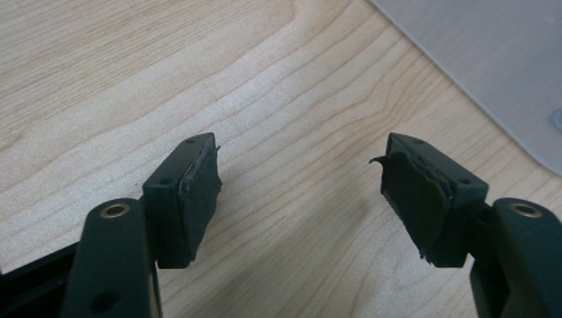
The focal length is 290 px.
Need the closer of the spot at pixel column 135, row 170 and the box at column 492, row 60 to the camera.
The spot at pixel column 135, row 170.
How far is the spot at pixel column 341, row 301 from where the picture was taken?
About 10.0 cm.
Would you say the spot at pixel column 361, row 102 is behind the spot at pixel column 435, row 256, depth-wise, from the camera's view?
Yes.
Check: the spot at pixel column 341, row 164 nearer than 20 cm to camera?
Yes.
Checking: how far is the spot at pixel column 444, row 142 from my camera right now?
About 12.5 cm.
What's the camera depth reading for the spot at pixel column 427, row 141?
About 12.4 cm.
